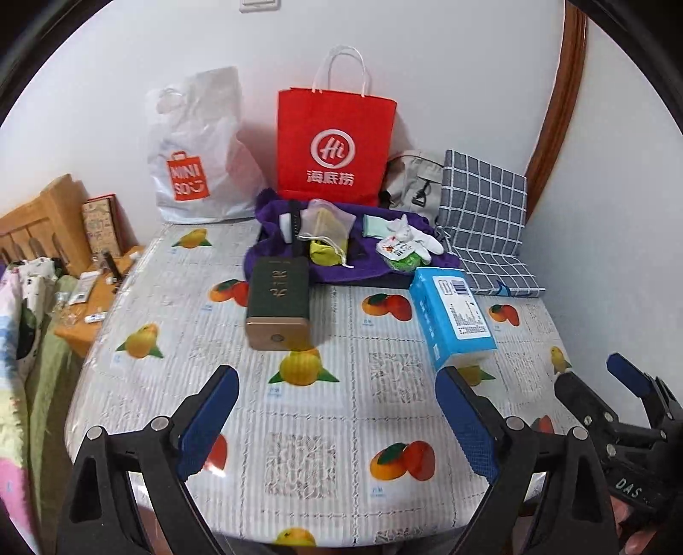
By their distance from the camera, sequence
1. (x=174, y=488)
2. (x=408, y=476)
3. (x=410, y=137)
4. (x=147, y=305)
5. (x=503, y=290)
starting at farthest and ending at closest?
1. (x=410, y=137)
2. (x=503, y=290)
3. (x=147, y=305)
4. (x=408, y=476)
5. (x=174, y=488)

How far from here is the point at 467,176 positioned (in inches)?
18.17

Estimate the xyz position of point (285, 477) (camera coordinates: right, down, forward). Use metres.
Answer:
(-0.057, 0.198, 0.235)

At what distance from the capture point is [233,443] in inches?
9.86

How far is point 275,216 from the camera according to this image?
1.682 ft

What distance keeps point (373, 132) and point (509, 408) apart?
0.541 meters

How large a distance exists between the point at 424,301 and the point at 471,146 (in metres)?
0.501

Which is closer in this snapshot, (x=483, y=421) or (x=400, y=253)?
(x=483, y=421)

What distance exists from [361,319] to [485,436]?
12.97 inches

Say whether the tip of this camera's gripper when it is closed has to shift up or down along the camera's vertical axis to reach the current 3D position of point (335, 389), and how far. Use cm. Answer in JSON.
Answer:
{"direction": "down", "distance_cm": 8.1}

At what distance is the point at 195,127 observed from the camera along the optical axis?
0.326 meters

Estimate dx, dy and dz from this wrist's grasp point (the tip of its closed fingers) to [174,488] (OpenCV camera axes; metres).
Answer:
(-0.041, 0.013, -0.088)

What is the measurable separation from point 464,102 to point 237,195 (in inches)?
23.10

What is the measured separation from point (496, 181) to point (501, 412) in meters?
0.490

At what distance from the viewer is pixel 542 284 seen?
1.994ft

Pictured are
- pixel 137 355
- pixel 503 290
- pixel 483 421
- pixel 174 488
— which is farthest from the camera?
pixel 503 290

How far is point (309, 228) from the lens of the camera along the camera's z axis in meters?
0.435

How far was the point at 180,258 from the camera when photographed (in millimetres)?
429

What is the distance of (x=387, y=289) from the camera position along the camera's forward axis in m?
0.444

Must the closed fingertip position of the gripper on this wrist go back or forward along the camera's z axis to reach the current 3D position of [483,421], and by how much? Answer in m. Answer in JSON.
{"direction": "back", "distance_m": 0.060}

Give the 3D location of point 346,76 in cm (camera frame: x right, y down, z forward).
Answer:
(2.1, -48.7, 43.0)

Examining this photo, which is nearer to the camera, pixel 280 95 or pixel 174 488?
pixel 174 488

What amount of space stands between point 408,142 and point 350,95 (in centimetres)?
23.6

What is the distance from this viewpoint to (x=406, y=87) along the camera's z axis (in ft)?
1.473

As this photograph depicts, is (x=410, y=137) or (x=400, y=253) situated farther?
(x=410, y=137)

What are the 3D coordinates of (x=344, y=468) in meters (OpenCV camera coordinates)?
(0.008, 0.193, 0.251)

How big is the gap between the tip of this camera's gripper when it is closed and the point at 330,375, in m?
0.209
